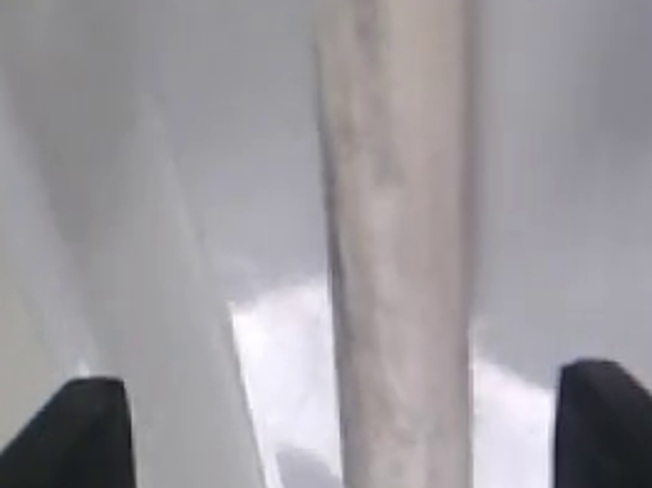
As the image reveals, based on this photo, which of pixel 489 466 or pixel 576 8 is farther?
pixel 489 466

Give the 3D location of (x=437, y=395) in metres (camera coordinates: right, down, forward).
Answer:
(0.013, 0.017, 0.140)

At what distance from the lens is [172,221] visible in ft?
0.464

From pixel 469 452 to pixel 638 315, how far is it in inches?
1.09

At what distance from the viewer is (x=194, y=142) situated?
0.134 metres

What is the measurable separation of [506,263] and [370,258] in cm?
1.8

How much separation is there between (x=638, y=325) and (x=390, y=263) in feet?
0.104

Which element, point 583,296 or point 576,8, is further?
point 583,296

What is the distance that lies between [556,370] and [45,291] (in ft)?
0.204

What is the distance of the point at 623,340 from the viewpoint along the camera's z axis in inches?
5.61

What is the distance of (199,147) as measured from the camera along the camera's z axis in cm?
13.4

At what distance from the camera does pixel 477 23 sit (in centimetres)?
12.1

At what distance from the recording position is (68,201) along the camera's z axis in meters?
0.141

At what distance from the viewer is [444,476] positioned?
0.147 metres

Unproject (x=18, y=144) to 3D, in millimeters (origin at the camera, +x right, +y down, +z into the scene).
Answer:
(-35, -11, 138)

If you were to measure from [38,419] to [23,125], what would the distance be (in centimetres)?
4.1

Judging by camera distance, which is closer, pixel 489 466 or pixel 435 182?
pixel 435 182

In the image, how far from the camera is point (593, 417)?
0.105 metres

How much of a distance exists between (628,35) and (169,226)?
0.056 metres

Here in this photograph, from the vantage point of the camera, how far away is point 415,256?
0.422 ft

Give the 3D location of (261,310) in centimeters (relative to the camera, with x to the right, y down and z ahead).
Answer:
(-0.8, 0.8, 14.7)
